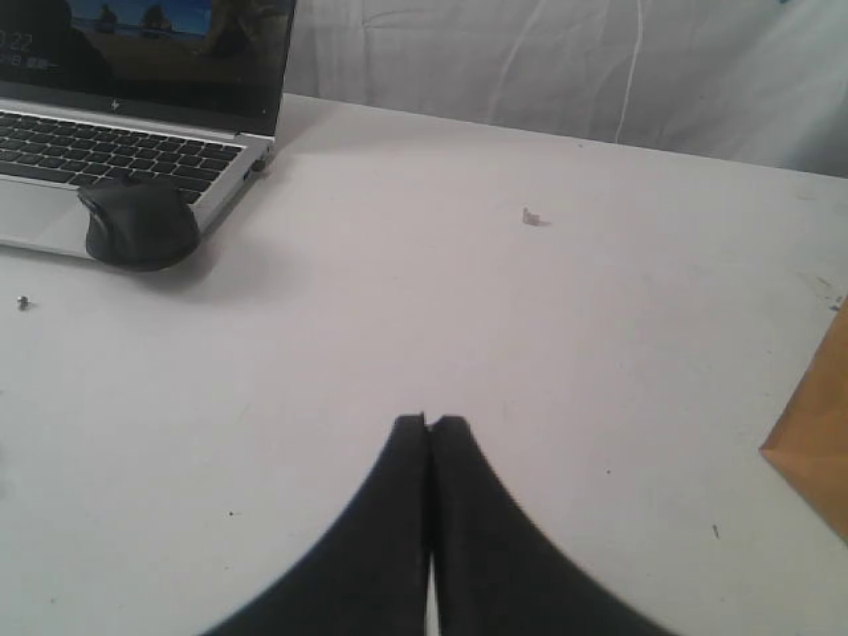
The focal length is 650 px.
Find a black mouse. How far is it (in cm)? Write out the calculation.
Pixel: (142, 225)
Endpoints: (134, 180), (147, 270)
Apparent size = sqrt((147 - 134)**2 + (270 - 180)**2) = 91 px
Actual size ~ 6.0 cm
Distance from the camera = focal length * actual size / apparent size = 650 * 6.0 / 91 = 42.9 cm
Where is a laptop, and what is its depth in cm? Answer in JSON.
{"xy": [142, 89], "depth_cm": 57.7}
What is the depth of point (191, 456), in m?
0.321
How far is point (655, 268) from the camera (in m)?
0.492
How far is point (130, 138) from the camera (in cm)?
54.7
